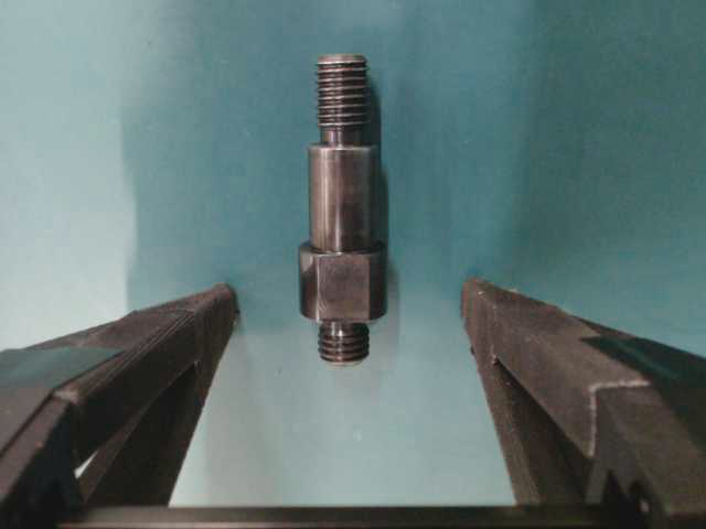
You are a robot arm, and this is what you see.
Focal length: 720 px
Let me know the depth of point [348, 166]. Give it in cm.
about 14.8 cm
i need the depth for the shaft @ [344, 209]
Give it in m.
about 0.150 m
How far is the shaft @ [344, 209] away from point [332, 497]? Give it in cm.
about 7.9 cm
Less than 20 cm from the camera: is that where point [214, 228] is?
yes
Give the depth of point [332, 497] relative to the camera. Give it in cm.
about 18.5 cm
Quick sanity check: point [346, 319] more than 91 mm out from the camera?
yes
